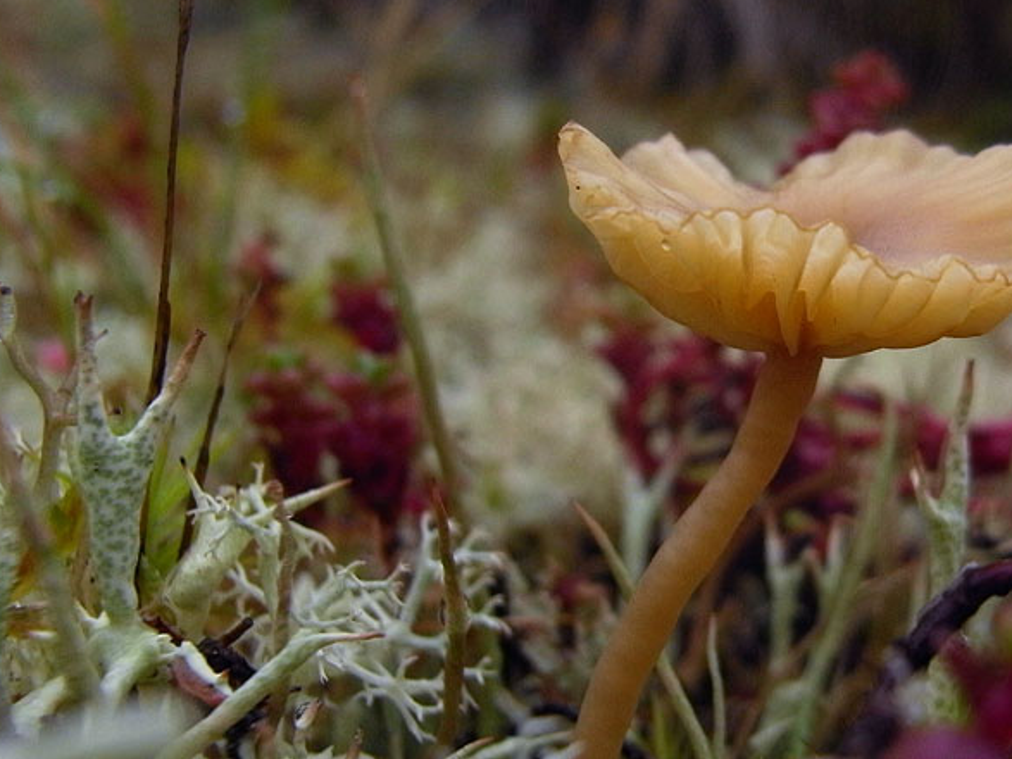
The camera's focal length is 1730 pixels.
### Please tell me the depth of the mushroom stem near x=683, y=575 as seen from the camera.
67 millimetres

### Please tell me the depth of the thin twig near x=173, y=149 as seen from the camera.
72 millimetres

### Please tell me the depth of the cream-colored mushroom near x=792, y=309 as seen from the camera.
63 millimetres

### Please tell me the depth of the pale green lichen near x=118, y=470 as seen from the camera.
66 millimetres

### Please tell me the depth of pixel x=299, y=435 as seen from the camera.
94 millimetres

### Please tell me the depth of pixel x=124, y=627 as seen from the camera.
66 millimetres

